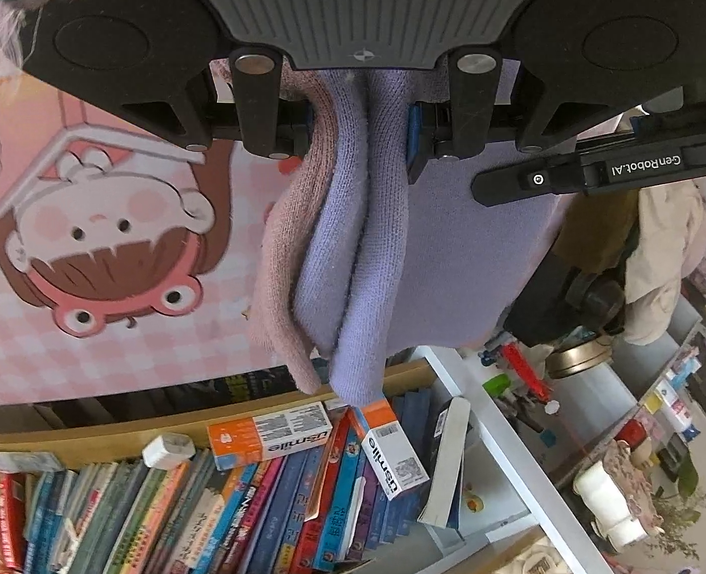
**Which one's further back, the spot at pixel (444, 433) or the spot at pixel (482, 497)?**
the spot at pixel (482, 497)

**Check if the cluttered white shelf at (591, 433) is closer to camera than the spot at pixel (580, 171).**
no

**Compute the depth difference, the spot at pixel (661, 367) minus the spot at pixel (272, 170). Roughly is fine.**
approx. 0.53 meters

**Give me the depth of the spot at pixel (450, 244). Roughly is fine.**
approx. 0.18 meters

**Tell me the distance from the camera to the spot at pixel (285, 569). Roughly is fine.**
approx. 0.34 meters

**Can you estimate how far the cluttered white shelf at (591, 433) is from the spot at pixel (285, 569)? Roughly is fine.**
approx. 0.71 meters

